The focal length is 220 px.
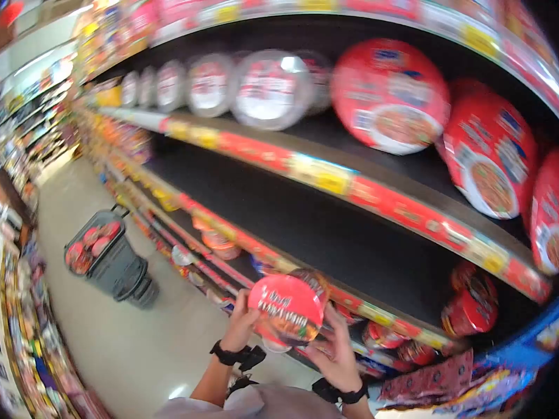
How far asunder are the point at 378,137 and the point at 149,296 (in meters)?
1.604

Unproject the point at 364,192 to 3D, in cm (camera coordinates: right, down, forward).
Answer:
(10.8, -2.1, 25.8)

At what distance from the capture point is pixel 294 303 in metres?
0.313

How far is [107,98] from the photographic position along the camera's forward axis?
0.635 m

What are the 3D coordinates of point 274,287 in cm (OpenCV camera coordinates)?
(-0.6, 12.6, 32.9)

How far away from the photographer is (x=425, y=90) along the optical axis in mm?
228

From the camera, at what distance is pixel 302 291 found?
30.7 centimetres

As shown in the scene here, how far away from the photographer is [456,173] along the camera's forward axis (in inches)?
9.09

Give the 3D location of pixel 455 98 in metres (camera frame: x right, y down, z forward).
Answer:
(0.273, -0.165, 0.209)

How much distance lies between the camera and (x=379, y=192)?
249 millimetres

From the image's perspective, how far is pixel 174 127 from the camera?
41.2 centimetres

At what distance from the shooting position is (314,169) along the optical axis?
28.9 cm

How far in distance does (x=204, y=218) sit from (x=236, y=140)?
0.329 m

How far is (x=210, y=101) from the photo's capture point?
1.213 feet
